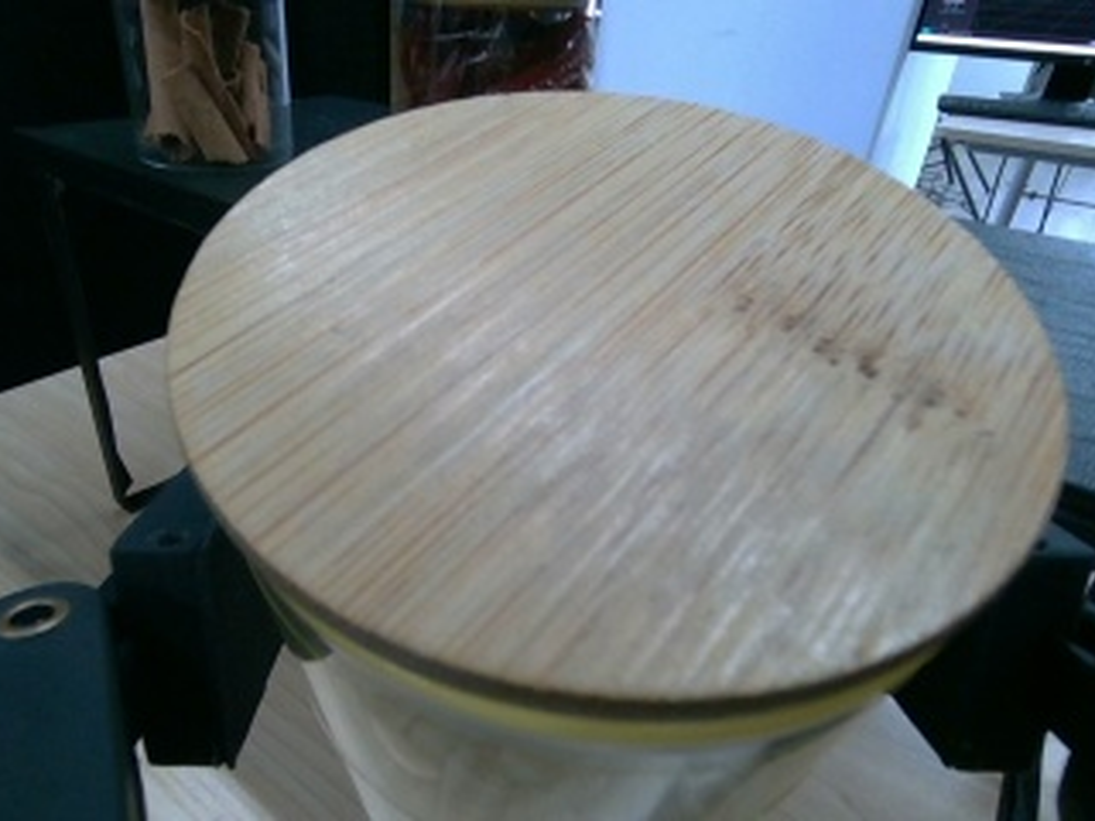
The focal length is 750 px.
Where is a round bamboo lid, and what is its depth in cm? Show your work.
Location: (621, 405)
Endpoints: (170, 352), (1061, 459)
Span in pixels = sqrt((1061 - 170)^2 + (459 - 352)^2) = 897 px
Physical span: about 5.4 cm
Distance = focal length * physical span / span in pixels = 750 * 5.4 / 897 = 4.5 cm
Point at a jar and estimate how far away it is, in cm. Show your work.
Location: (203, 49)
Endpoints: (128, 83), (285, 83)
Span in pixels = 285 - 128 = 157 px
Physical span: about 6.0 cm
Distance = focal length * physical span / span in pixels = 750 * 6.0 / 157 = 28.7 cm
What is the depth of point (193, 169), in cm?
29.6
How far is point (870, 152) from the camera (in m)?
1.554
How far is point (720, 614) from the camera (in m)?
0.036
